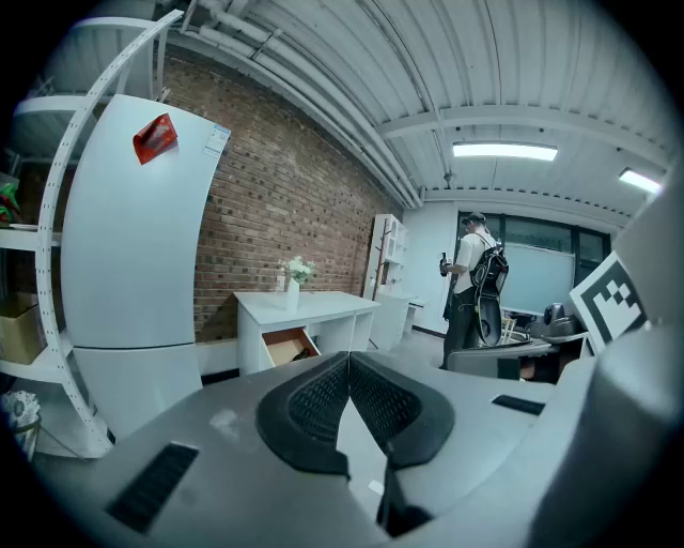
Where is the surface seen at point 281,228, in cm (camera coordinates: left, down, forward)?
(54.9, -37.9, 129.4)

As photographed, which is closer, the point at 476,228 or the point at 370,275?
the point at 476,228

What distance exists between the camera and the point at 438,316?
2797mm

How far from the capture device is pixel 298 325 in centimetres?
88.7

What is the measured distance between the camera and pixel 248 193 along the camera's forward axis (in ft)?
3.34

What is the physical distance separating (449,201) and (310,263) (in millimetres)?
3252

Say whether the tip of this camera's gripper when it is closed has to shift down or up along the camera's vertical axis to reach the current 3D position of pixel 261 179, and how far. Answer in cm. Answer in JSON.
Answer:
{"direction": "up", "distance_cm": 78.1}

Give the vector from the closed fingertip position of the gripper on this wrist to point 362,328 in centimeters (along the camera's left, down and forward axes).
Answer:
(-16.0, 50.3, 146.9)

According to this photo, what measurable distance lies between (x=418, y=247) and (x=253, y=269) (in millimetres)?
2960

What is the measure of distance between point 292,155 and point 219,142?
39.07 inches

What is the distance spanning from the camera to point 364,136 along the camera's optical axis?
148.5cm

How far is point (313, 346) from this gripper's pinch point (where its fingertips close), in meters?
0.91

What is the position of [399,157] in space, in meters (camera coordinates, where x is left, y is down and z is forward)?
(-0.812, -1.769, 2.109)

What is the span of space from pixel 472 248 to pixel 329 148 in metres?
1.79

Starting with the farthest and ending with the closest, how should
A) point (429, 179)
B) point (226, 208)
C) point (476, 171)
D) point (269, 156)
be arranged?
point (429, 179)
point (476, 171)
point (269, 156)
point (226, 208)

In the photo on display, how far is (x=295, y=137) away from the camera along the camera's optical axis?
3.877 feet

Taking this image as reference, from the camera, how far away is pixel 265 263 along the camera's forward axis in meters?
1.23

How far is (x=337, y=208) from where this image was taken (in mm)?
1770

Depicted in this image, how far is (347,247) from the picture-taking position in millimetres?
2031

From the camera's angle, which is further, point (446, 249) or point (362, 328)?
point (446, 249)

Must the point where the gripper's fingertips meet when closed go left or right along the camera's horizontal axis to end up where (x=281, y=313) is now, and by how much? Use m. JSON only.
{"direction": "left", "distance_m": 0.373}

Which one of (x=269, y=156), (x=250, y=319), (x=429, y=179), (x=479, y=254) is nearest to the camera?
(x=250, y=319)

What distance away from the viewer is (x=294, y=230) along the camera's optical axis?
1397 mm

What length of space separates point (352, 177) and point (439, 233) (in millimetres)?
2085

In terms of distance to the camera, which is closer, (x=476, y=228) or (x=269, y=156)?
(x=269, y=156)

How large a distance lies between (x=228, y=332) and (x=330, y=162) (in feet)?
6.23

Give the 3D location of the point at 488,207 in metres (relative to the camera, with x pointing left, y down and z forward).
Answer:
(-2.704, -1.251, 2.345)
